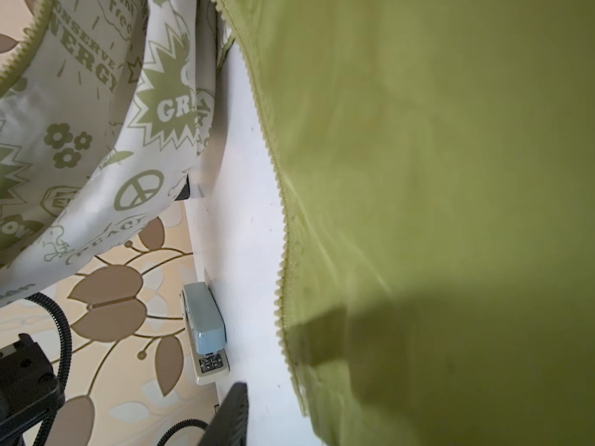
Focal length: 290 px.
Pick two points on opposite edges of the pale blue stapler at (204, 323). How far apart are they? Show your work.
Actual size ~ 13.8 cm
Endpoints: (197, 282), (215, 381)
Apparent size = sqrt((215 - 197)**2 + (381 - 282)**2) = 101 px
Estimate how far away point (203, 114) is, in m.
0.18
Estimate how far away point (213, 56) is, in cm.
17.1
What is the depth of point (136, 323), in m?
0.63
